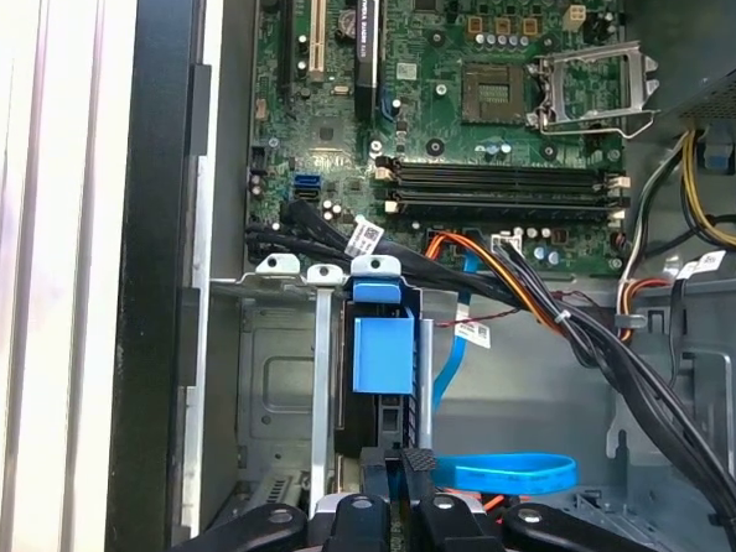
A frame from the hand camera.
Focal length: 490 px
Query: The spot at pixel 404,503 or the spot at pixel 384,199: which one is nearer the camera?
Result: That would be the spot at pixel 404,503.
Query: Of the spot at pixel 558,435 and the spot at pixel 470,305, which sits deeper in the scene?
Result: The farther one is the spot at pixel 558,435.
Query: Which object has the greater depth, the spot at pixel 734,5 or the spot at pixel 488,104?
Result: The spot at pixel 488,104 lies farther out.
Query: how far the spot at pixel 558,435 from the spot at pixel 404,503
Result: Estimated: 23.5 centimeters.
Query: How far from the spot at pixel 384,199 is the spot at pixel 338,170?
Result: 3.9 centimeters
Query: The spot at pixel 470,305 to the spot at pixel 488,104, how far?
Result: ~14.0 centimeters
